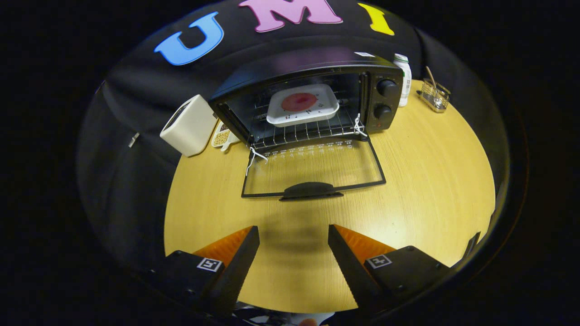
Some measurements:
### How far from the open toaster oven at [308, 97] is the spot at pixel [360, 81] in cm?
Roughly 14.1 cm.

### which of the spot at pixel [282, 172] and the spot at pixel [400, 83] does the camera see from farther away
The spot at pixel [282, 172] is further.

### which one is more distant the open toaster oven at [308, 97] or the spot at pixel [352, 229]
The open toaster oven at [308, 97] is the farther one.

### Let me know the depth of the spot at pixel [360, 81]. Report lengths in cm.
Estimated at 18.1 cm.

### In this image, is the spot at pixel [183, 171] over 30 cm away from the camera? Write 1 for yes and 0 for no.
1

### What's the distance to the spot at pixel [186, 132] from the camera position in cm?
About 35.5 cm.

